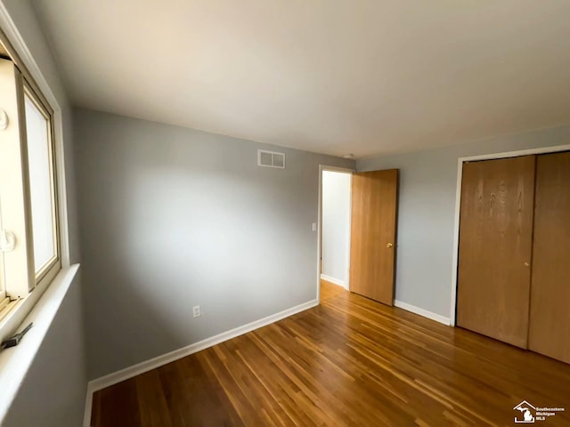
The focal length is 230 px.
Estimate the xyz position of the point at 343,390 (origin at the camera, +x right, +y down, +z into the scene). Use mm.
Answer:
(472, 1431, 1901)

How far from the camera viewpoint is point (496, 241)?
2580mm

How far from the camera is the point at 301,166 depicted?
317 centimetres

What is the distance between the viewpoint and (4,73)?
0.79 meters

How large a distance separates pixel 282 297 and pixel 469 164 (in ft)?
9.11

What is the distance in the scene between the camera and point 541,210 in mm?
2312

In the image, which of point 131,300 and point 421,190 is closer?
point 131,300

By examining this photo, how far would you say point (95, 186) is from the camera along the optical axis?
1839 mm

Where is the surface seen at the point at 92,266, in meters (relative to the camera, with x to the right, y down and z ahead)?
(-1.52, 0.42, 1.85)

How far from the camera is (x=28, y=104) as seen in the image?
101 cm

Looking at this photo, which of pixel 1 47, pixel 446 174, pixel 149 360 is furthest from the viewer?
pixel 446 174

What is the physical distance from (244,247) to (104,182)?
56.1 inches

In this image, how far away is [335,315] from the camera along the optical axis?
3162 millimetres

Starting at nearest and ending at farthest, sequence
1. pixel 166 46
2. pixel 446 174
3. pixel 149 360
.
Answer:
pixel 166 46, pixel 149 360, pixel 446 174

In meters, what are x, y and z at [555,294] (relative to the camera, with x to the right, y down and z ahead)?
(2.59, 0.78, 2.25)

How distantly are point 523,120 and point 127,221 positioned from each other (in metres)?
3.50

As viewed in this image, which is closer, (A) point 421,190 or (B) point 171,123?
(B) point 171,123

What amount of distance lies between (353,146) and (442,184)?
1217 millimetres

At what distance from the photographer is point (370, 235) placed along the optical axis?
3.64 m

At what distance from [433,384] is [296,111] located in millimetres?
2520

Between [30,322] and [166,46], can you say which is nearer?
[30,322]

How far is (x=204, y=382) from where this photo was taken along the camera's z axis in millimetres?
1982

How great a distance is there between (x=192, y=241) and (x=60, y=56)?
1580 mm
